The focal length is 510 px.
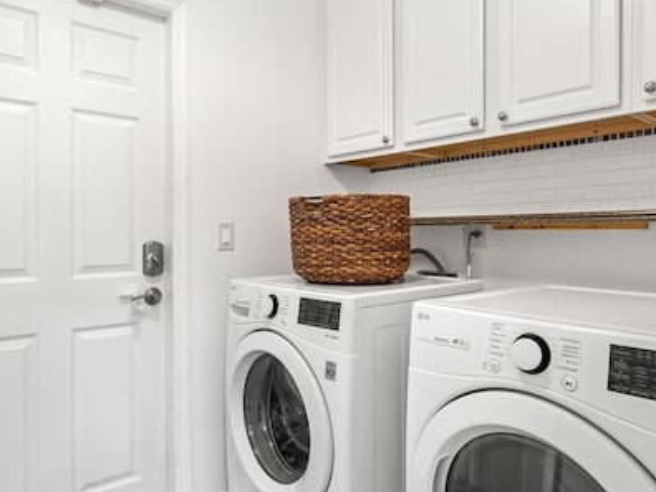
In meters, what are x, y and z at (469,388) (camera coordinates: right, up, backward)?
(0.30, -0.30, -1.09)

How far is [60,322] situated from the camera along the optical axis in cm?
172

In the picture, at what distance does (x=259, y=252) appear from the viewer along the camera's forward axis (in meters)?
2.16

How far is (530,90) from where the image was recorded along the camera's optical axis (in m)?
1.62

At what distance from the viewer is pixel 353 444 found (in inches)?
54.4

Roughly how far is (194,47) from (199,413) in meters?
1.42

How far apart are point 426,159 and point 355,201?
0.77 m

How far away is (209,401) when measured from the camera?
2.01 m

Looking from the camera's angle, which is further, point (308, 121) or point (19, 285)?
point (308, 121)

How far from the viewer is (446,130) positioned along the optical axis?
1.86m

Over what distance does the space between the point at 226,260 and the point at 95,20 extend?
0.99 meters

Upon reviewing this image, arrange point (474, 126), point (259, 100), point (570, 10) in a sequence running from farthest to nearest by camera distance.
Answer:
point (259, 100), point (474, 126), point (570, 10)

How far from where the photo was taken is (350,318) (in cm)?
138

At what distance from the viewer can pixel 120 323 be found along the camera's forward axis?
1853mm

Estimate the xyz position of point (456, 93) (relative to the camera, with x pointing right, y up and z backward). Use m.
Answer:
(0.45, 0.54, -1.82)

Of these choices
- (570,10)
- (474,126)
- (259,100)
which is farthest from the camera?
(259,100)

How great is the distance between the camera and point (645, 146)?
165 centimetres

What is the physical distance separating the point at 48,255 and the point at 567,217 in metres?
1.72

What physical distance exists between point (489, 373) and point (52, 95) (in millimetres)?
1595

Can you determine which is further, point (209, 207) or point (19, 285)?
point (209, 207)

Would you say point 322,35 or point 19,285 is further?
point 322,35

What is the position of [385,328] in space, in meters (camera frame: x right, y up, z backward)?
(0.16, -0.23, -1.45)

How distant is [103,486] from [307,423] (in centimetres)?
83
